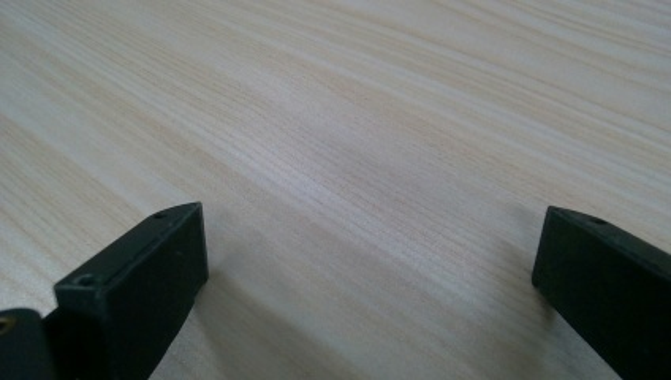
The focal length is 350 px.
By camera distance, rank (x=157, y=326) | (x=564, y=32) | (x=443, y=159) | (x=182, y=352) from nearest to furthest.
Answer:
(x=157, y=326)
(x=182, y=352)
(x=443, y=159)
(x=564, y=32)

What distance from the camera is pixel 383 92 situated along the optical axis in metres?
0.129

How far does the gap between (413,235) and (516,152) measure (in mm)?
48

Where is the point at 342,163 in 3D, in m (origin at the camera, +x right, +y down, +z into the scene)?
(0.003, -0.009, 0.115)

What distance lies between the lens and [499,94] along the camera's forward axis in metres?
0.129

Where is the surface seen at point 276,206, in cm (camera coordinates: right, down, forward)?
(-1.8, 0.5, 10.8)

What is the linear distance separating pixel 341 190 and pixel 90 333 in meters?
0.074

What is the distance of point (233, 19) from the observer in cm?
14.8

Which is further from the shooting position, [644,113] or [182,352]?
[644,113]

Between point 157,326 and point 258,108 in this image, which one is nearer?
point 157,326

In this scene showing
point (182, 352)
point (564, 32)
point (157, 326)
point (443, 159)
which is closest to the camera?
point (157, 326)

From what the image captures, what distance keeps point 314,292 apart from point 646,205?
10.7 cm

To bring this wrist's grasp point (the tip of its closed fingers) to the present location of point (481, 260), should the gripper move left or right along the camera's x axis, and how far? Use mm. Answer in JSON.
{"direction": "right", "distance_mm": 34}

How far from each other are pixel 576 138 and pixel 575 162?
0.034 ft

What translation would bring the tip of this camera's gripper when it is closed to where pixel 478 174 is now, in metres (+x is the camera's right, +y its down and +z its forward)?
(0.038, -0.011, 0.000)

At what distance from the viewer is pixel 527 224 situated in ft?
0.344

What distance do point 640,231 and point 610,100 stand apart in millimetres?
53

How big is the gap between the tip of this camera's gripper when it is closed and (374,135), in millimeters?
27

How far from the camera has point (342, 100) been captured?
128mm

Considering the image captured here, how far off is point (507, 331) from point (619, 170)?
70 millimetres

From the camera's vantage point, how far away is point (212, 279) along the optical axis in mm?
98

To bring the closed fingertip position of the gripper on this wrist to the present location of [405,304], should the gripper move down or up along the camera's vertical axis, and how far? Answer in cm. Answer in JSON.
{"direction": "down", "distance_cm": 2.5}

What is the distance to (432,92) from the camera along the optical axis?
0.423ft

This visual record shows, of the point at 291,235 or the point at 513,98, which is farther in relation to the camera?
the point at 513,98

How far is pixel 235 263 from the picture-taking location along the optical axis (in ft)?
0.327

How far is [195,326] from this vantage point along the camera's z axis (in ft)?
0.301

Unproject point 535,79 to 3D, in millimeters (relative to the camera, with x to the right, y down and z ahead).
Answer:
(77, -42, 132)
